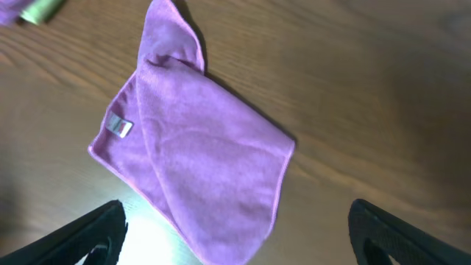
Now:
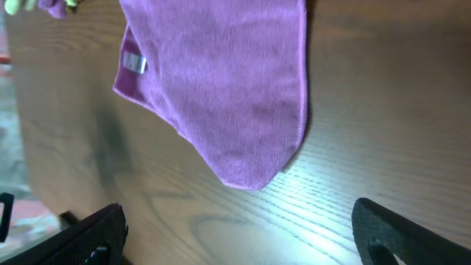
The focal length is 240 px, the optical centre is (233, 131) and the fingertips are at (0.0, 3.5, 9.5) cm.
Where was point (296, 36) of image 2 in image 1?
[280, 167]
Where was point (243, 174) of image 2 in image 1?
[227, 257]
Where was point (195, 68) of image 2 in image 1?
[200, 161]
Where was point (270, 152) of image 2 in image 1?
[250, 243]
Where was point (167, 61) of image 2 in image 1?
[172, 146]
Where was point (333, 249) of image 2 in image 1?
out of view
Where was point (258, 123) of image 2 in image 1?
[243, 218]
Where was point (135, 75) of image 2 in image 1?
[110, 135]
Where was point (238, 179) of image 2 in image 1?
[222, 261]
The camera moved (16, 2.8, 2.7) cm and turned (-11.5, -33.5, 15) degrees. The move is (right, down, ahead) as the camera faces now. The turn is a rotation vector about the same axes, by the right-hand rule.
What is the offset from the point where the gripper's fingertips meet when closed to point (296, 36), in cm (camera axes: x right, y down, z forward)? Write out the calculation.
In image 1: (280, 167)
Lens distortion: small
Without the rotation = (280, 167) rotated by (11.5, 33.5, -15) degrees = (472, 80)
Shift in x = 472 − 296 = 176 px
Pixels from centre = 472 − 233 = 239 px
Depth = (focal length × move right − pixels from centre × move ahead) ÷ shift = (240 × 16 − 239 × 2.7) ÷ 176 = (3840 − 645.3) ÷ 176 = 3194.7 ÷ 176 = 18.2 cm
Right of the camera = (x − centre x) × depth ÷ focal length = (296 − 233) × 18.2 ÷ 240 = 4.8 cm
Down from the camera = (y − centre y) × depth ÷ focal length = (36 − 131) × 18.2 ÷ 240 = -7.2 cm
Offset = (right, down, depth) − fingertips = (4.8, -7.2, 18.2) − (0.0, 3.5, 9.5) = (4.8, -10.7, 8.7) cm
Between the fingers? no
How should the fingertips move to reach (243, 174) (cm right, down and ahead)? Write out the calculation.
In image 1: (227, 257)
Lens distortion: small
Without the rotation = (227, 257) rotated by (11.5, 33.5, -15) degrees = (409, 196)
Shift in x = 409 − 243 = 166 px
Pixels from centre = 409 − 233 = 176 px
Depth = (focal length × move right − pixels from centre × move ahead) ÷ shift = (240 × 16 − 176 × 2.7) ÷ 166 = (3840 − 475.2) ÷ 166 = 3364.8 ÷ 166 = 20.3 cm
Right of the camera = (x − centre x) × depth ÷ focal length = (243 − 233) × 20.3 ÷ 240 = 0.8 cm
Down from the camera = (y − centre y) × depth ÷ focal length = (174 − 131) × 20.3 ÷ 240 = 3.6 cm
Offset = (right, down, depth) − fingertips = (0.8, 3.6, 20.3) − (0.0, 3.5, 9.5) = (0.8, 0.1, 10.8) cm
Between the fingers? no
